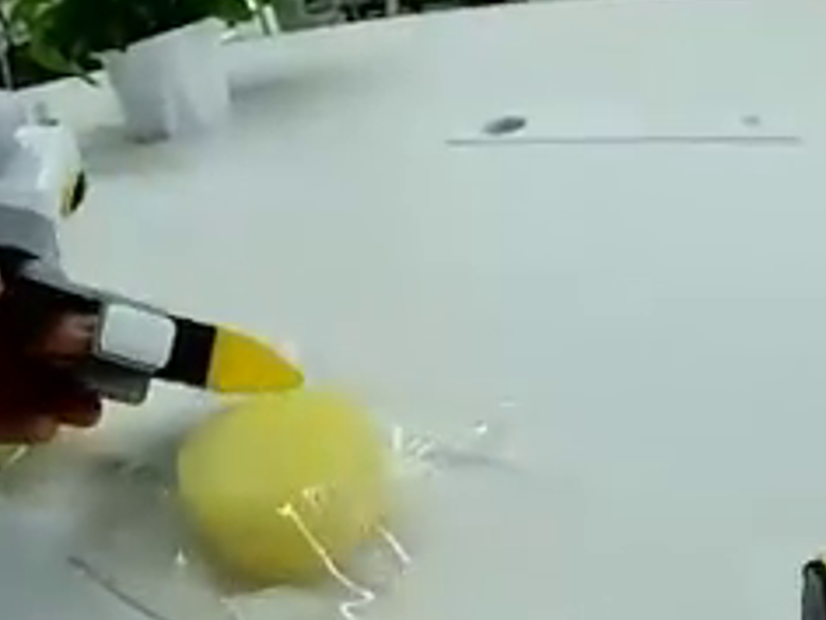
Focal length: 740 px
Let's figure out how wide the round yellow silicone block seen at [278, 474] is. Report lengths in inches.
3.0 inches, roughly.

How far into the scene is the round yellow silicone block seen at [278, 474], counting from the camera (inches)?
It's about 10.2 inches away.

